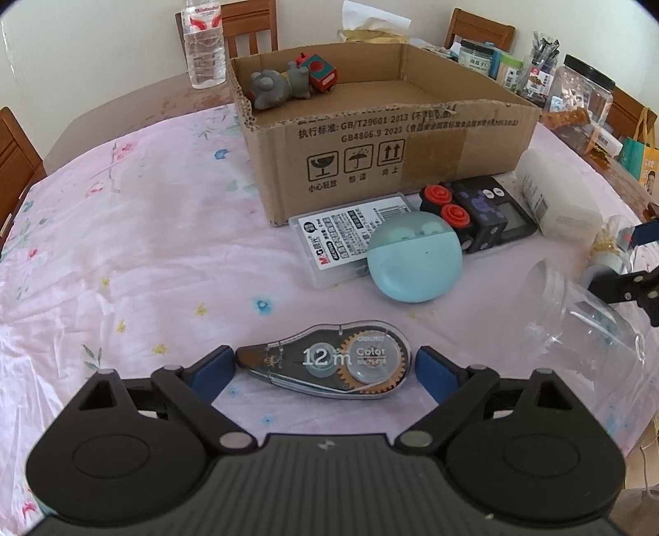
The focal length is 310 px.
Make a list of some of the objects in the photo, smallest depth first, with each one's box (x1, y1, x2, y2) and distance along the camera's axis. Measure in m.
black electronic device: [26, 347, 625, 536], 0.048 m
light blue round case: [367, 212, 462, 303], 0.156 m
cardboard box: [228, 43, 541, 226], 0.168 m
black electronic device: [420, 176, 538, 253], 0.177 m
white plastic bottle: [515, 148, 603, 246], 0.179 m
clear plastic box: [289, 193, 414, 289], 0.184 m
gray elephant toy: [246, 61, 311, 110], 0.272 m
clear water bottle: [182, 0, 226, 89], 0.347 m
clear plastic jar: [517, 56, 556, 108], 0.396 m
clear plastic jar: [458, 39, 494, 75], 0.432 m

